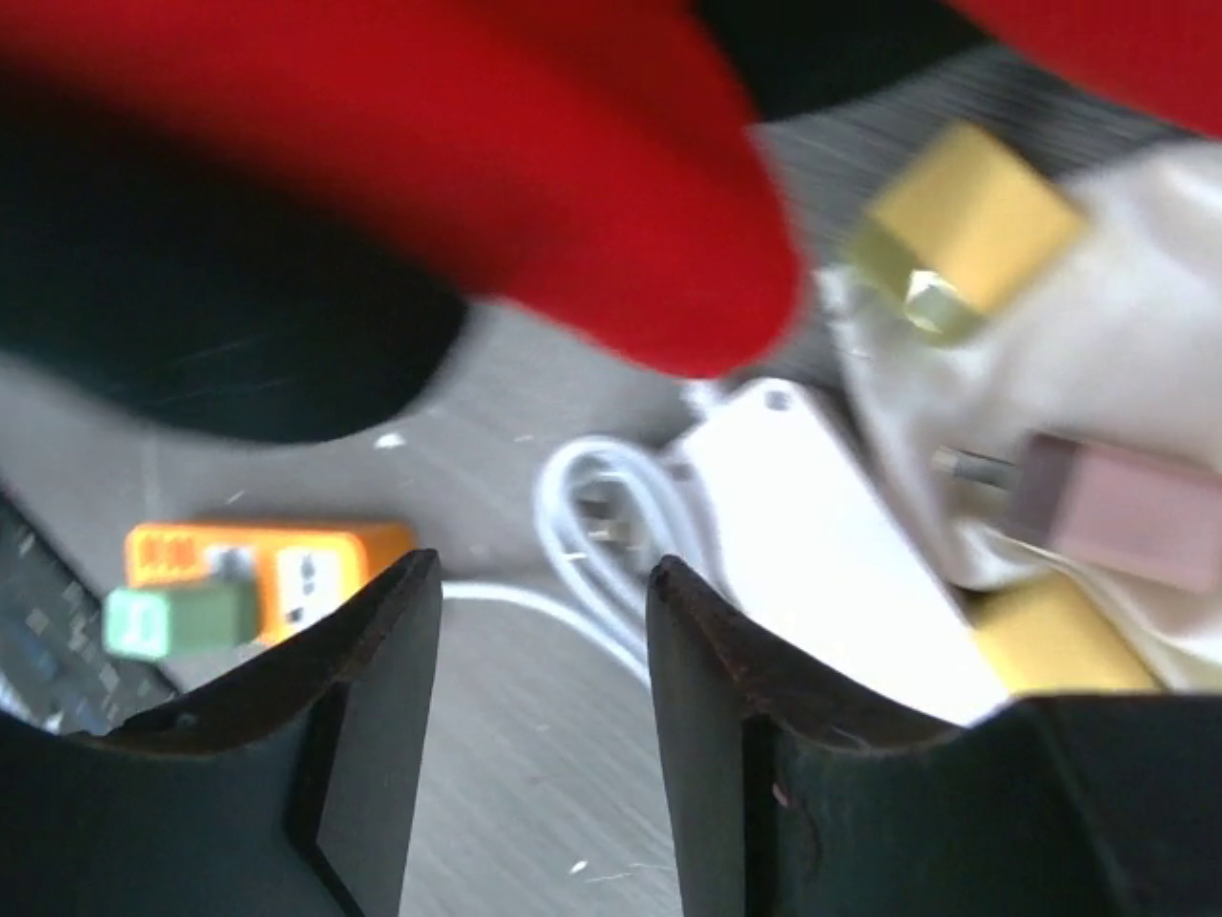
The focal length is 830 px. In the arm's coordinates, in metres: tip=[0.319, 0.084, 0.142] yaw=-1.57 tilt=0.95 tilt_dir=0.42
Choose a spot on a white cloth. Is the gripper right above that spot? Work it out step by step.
White cloth: at (1186, 344)
Where the gripper would land: (718, 517)
Offset right in the image ≈ 0.112 m
Offset up in the image ≈ 0.046 m
Image right, in the arm's axes = (cos(yaw), sin(yaw)) = (cos(-1.57), sin(-1.57)) = (0.001, -1.000)
Image up, in the arm's axes = (-sin(yaw), cos(yaw)) = (1.000, 0.001)
Move = offset right × image right + offset up × image up = 0.112 × (0.001, -1.000) + 0.046 × (1.000, 0.001) = (0.046, -0.112) m
Goal = tip + move = (0.319, 0.084) + (0.046, -0.112) = (0.365, -0.028) m
Length of the move = √(0.046² + (-0.112)²) = 0.121 m
Lined up (within 0.02 m)? 0.121 ≥ 0.02, so no
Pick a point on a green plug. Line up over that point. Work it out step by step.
Green plug: at (174, 619)
Where the gripper would land: (718, 517)
Offset right in the image ≈ -0.205 m
Offset up in the image ≈ -0.046 m
Image right, in the arm's axes = (cos(yaw), sin(yaw)) = (cos(-1.57), sin(-1.57)) = (0.001, -1.000)
Image up, in the arm's axes = (-sin(yaw), cos(yaw)) = (1.000, 0.001)
Move = offset right × image right + offset up × image up = -0.205 × (0.001, -1.000) + (-0.046) × (1.000, 0.001) = (-0.046, 0.205) m
Goal = tip + move = (0.319, 0.084) + (-0.046, 0.205) = (0.273, 0.289) m
Length of the move = √((-0.046)² + 0.205²) = 0.210 m
Lined up before moving (within 0.02 m)? 0.210 ≥ 0.02, so no
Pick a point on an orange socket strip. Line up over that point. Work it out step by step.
Orange socket strip: at (310, 562)
Where the gripper would land: (718, 517)
Offset right in the image ≈ -0.173 m
Offset up in the image ≈ -0.027 m
Image right, in the arm's axes = (cos(yaw), sin(yaw)) = (cos(-1.57), sin(-1.57)) = (0.001, -1.000)
Image up, in the arm's axes = (-sin(yaw), cos(yaw)) = (1.000, 0.001)
Move = offset right × image right + offset up × image up = -0.173 × (0.001, -1.000) + (-0.027) × (1.000, 0.001) = (-0.027, 0.173) m
Goal = tip + move = (0.319, 0.084) + (-0.027, 0.173) = (0.292, 0.257) m
Length of the move = √((-0.027)² + 0.173²) = 0.175 m
Lined up before moving (within 0.02 m)? 0.175 ≥ 0.02, so no
